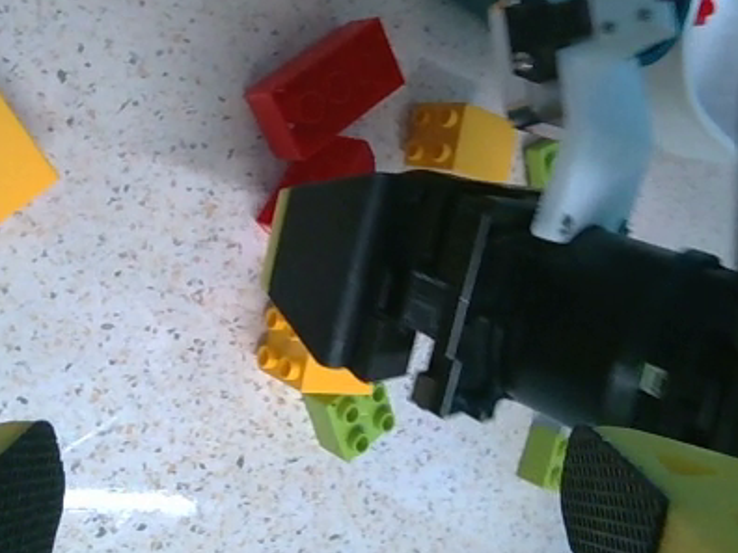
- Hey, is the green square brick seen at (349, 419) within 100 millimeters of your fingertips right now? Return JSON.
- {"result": false}
